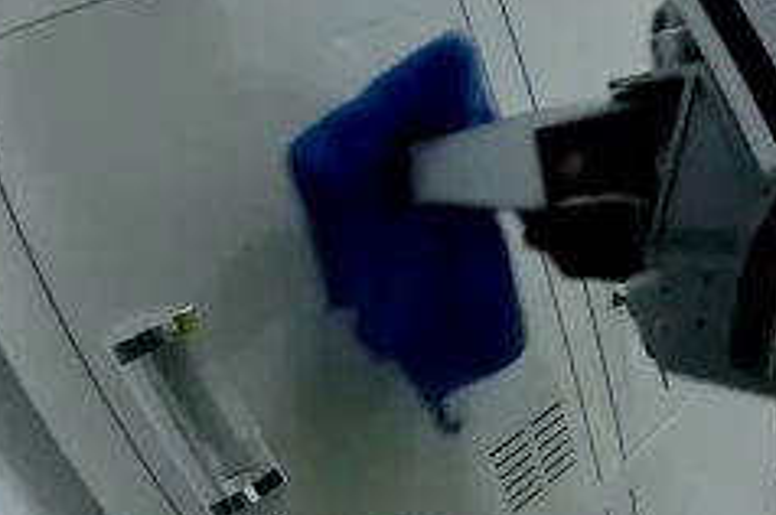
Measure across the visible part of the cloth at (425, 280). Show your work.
Real size ≈ 14.1 cm
Edge pixels: (375, 79), (454, 395)
Size in pixels = √((454 − 375)² + (395 − 79)²) = 326 px
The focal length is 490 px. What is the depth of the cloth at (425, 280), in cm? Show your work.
Depth = focal length × real size / size in pixels = 490 × 14.1 / 326 = 21.2 cm
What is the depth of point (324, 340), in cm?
24.8
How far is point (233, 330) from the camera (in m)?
0.226
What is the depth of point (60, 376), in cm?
18.8
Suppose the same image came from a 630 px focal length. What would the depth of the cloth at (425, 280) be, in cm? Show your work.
Depth = focal length × real size / size in pixels = 630 × 14.1 / 326 = 27.2 cm
